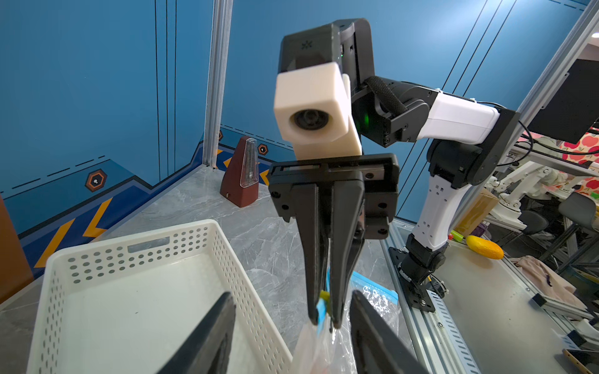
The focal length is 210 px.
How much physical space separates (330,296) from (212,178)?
734 mm

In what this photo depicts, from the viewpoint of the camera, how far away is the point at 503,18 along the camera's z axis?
0.584 m

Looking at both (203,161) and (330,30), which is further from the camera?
(203,161)

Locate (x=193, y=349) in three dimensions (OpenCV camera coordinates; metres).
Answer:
(-0.030, 0.047, 0.063)

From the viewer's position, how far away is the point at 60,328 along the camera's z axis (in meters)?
0.304

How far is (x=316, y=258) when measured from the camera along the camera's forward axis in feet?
0.445

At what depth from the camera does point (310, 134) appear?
0.117 meters

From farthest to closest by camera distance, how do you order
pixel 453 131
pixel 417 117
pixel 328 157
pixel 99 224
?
pixel 99 224 → pixel 453 131 → pixel 417 117 → pixel 328 157

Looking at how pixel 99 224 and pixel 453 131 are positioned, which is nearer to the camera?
pixel 453 131

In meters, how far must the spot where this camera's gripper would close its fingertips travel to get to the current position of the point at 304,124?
0.083

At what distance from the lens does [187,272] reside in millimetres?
441

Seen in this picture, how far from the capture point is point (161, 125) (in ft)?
1.932

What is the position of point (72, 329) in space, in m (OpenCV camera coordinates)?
(-0.331, 0.207, 0.314)

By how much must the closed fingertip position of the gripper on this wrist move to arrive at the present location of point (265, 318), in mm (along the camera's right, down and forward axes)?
(-42, 146, 231)

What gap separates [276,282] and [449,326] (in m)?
0.436

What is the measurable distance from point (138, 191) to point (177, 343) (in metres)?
0.404

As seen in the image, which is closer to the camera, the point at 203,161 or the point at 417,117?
the point at 417,117

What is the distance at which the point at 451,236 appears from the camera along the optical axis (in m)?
0.868

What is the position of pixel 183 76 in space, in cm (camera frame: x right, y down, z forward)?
(-32.3, -29.7, 61.8)

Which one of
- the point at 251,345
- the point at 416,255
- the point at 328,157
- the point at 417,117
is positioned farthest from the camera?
the point at 416,255

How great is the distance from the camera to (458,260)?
770mm

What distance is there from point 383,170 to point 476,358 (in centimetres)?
58.8

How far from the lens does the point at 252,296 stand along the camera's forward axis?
0.354 metres

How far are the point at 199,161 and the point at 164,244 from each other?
1.623ft

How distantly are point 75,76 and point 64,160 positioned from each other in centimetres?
14.0

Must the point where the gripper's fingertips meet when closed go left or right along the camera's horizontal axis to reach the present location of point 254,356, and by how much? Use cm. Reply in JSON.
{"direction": "left", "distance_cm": 6.5}

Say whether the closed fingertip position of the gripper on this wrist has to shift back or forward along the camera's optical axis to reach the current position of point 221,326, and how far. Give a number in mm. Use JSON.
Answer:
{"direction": "back", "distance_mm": 18}
